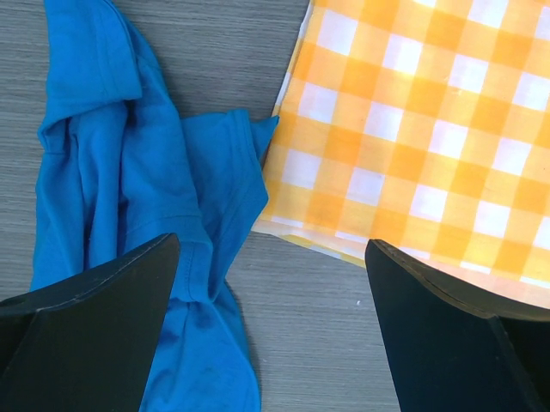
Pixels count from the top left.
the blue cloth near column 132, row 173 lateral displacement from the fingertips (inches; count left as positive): 3
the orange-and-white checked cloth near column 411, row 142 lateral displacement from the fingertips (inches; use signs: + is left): -4
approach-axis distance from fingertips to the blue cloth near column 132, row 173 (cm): 6
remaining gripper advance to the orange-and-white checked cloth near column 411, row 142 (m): 0.12
